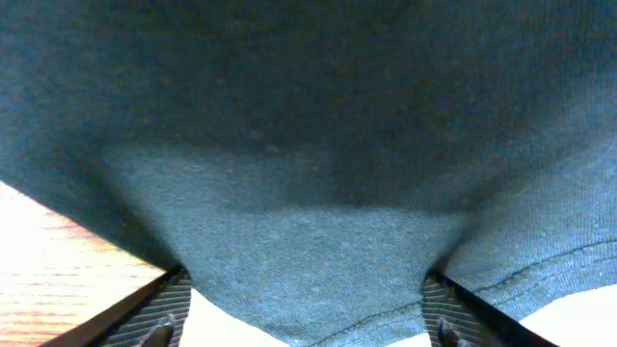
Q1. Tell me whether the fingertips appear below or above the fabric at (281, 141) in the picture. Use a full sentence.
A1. The fingertips appear below the fabric at (281, 141) in the picture.

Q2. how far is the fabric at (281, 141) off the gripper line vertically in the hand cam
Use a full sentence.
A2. From the hand camera's perspective, the fabric at (281, 141) is offset from the gripper centerline by 4.6 cm up.

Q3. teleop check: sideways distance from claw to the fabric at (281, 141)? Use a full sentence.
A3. The arm's lateral step to align the jaws with the fabric at (281, 141) is 0.6 cm left.

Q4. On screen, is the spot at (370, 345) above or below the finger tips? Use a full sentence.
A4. The spot at (370, 345) appears below the finger tips in the picture.

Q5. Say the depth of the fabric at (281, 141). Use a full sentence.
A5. In camera coordinates, the fabric at (281, 141) has a depth of 7.6 cm.

